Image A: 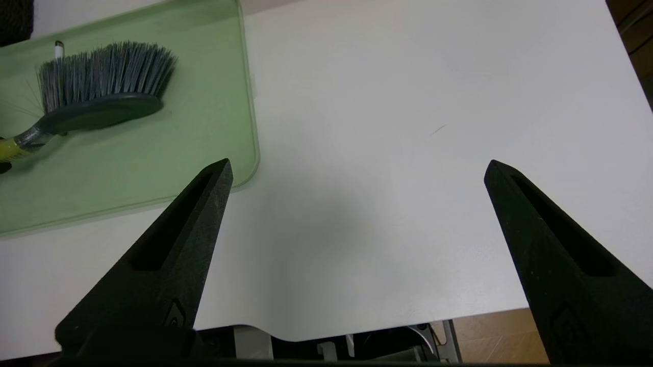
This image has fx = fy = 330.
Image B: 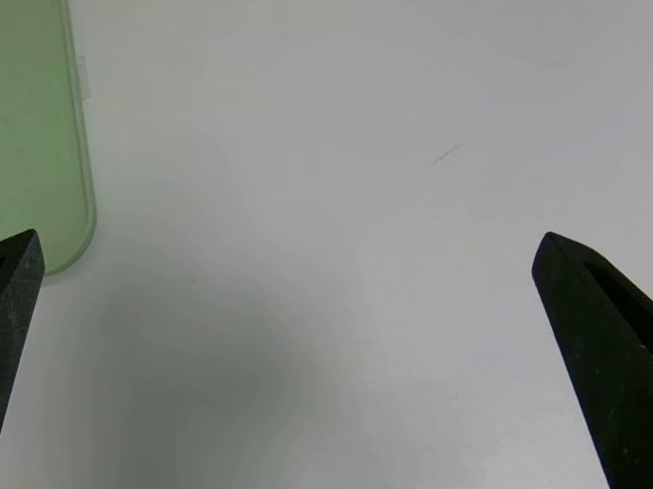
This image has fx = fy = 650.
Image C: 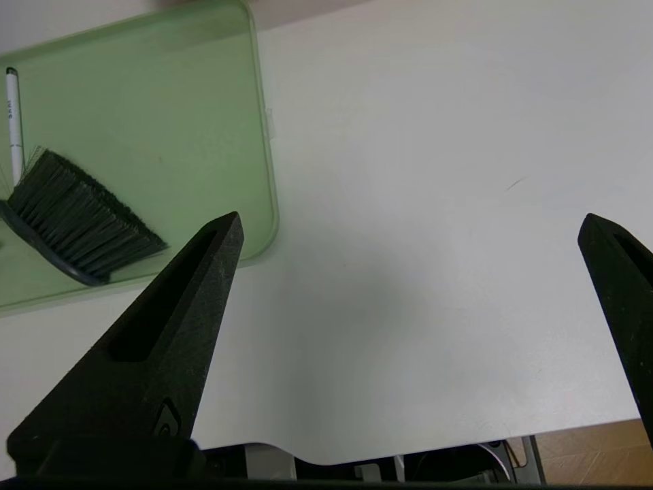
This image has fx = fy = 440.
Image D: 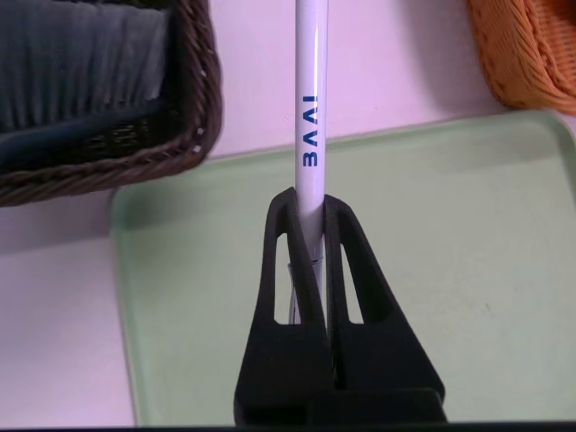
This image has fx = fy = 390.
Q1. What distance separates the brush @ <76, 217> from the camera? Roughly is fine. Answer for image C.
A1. Roughly 378 mm.

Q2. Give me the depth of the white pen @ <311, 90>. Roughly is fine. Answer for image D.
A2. Approximately 106 mm.

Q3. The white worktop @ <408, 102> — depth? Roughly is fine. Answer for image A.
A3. Looks like 365 mm.

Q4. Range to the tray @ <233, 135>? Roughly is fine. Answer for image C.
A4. Close to 415 mm.

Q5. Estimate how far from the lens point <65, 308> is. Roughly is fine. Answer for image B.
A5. Somewhere near 349 mm.

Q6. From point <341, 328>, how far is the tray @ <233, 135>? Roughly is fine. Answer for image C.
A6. Looks like 202 mm.

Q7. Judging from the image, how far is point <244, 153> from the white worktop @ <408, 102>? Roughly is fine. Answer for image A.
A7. Around 194 mm.

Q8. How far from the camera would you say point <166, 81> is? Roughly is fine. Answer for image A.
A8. I'd estimate 416 mm.

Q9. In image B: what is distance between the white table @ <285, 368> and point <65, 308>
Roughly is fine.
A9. Looks like 130 mm.

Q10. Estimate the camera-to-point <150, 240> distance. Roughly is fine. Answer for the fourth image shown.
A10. I'd say 288 mm.

